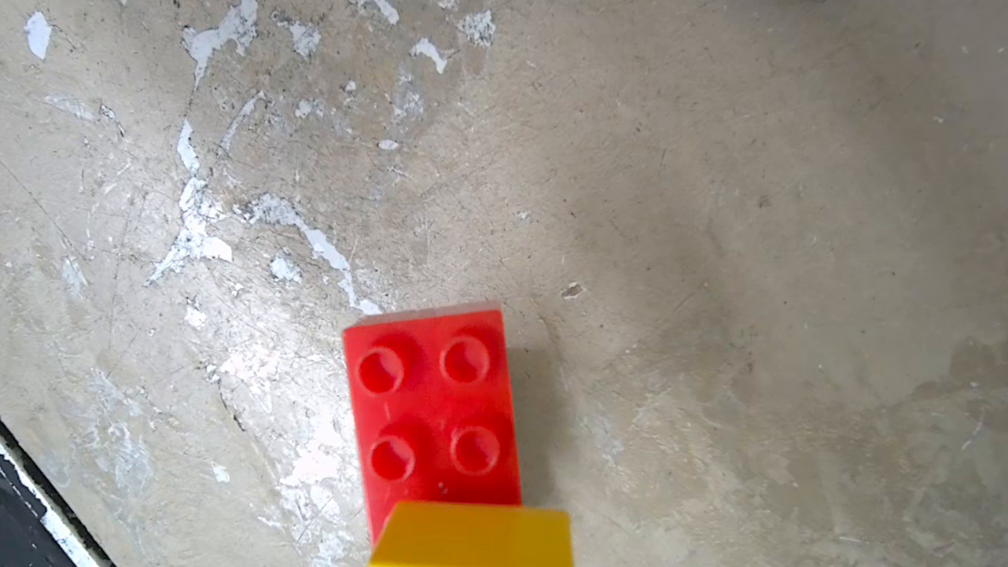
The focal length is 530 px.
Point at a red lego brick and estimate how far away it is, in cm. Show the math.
Pixel: (429, 377)
Edges: (356, 430), (511, 408)
Size in the image = √((511 - 356)² + (430 - 408)²) = 157 px
Actual size ≈ 3.1 cm
Depth = focal length · actual size / size in the image = 530 · 3.1 / 157 = 10.5 cm
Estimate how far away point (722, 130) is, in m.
0.224
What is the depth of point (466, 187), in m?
0.231
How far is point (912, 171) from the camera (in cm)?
22.3
